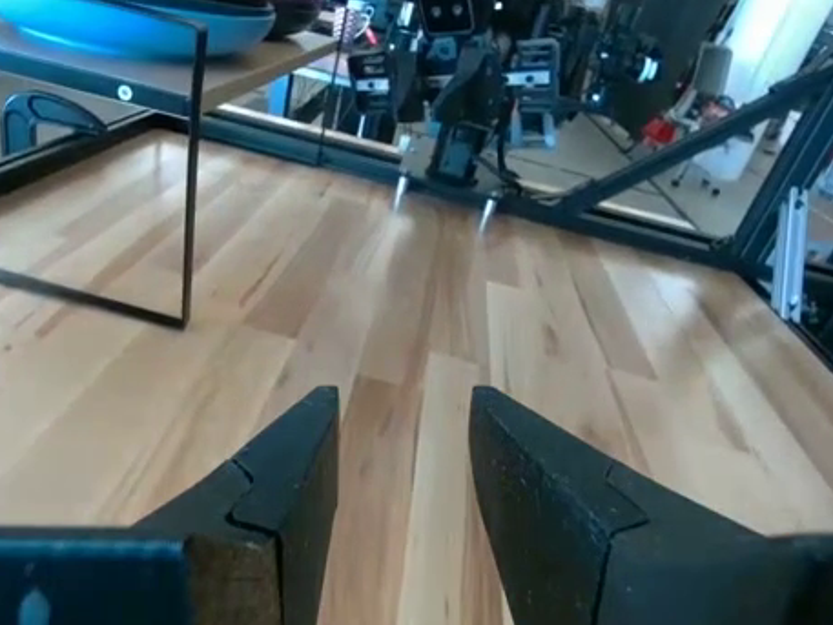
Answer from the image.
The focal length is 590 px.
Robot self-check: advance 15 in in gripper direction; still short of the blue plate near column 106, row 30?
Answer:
No
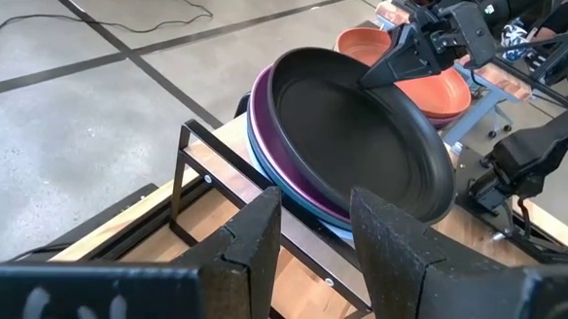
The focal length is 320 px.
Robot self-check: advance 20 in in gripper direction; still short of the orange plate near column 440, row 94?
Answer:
No
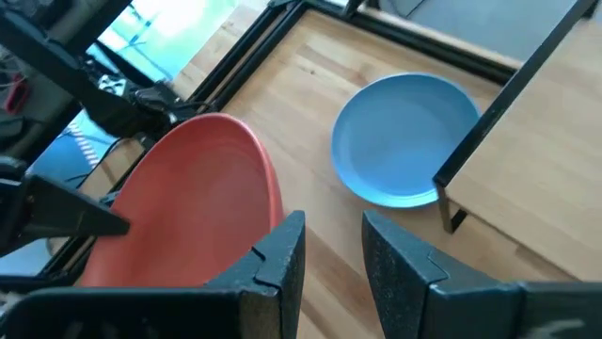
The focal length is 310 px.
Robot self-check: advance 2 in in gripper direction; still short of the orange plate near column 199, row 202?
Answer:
Yes
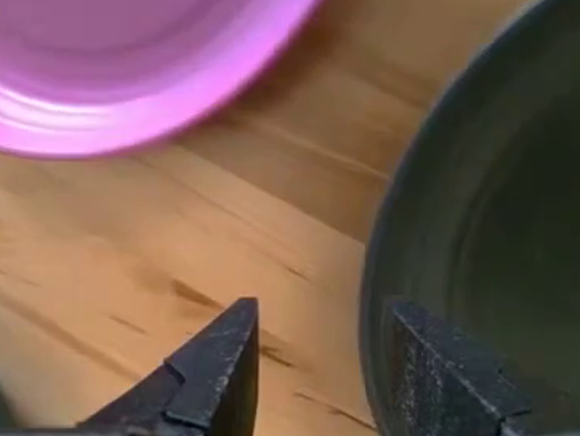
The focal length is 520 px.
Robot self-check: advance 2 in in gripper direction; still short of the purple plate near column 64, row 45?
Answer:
Yes
